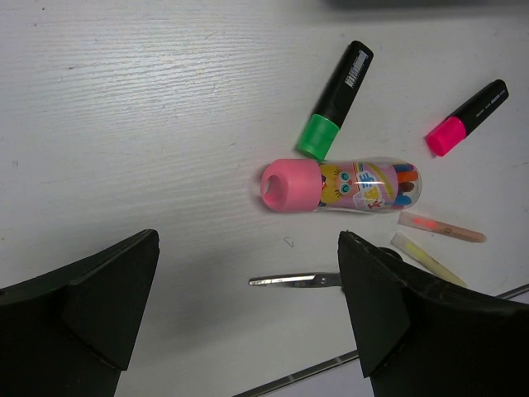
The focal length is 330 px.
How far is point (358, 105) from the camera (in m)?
0.291
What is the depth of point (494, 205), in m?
0.365
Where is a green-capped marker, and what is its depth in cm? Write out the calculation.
Pixel: (333, 107)
Edge pixels: (308, 156), (364, 44)
Size in pixels = sqrt((364 - 308)**2 + (156 - 44)**2) = 125 px
Real size ~ 10.7 cm
Distance = focal length * real size / size in pixels = 330 * 10.7 / 125 = 28.2 cm
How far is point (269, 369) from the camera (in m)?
0.306
